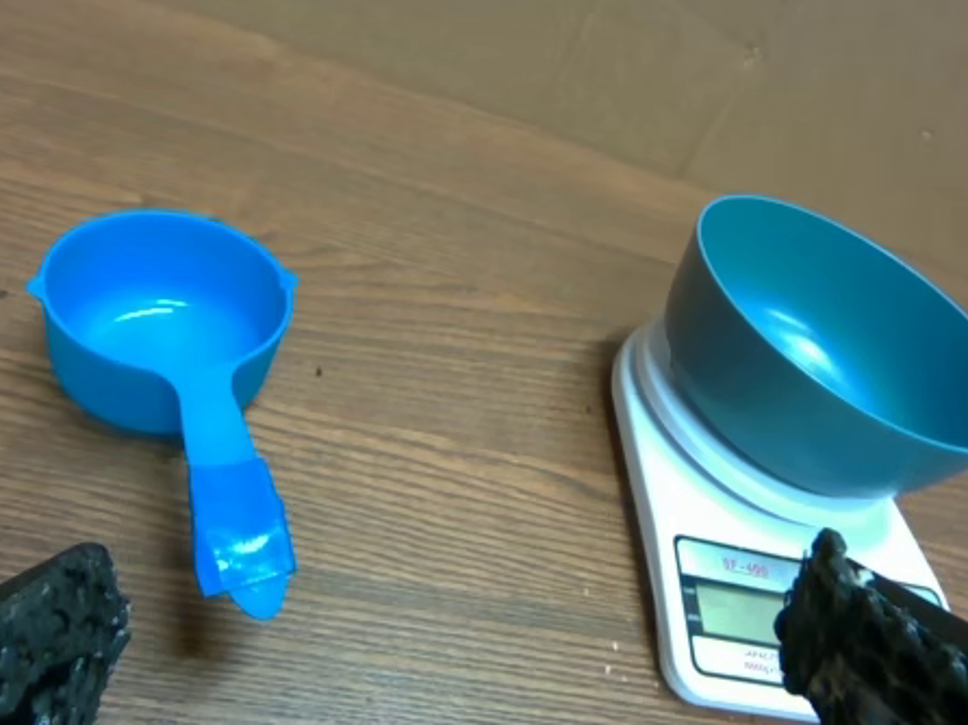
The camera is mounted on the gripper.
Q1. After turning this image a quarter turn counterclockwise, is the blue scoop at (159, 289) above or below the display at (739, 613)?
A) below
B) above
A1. A

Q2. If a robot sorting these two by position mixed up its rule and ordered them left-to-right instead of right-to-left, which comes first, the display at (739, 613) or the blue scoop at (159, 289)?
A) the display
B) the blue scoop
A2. B

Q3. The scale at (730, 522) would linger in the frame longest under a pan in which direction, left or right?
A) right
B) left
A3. A

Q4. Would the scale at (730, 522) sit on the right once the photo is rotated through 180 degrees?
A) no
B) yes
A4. A

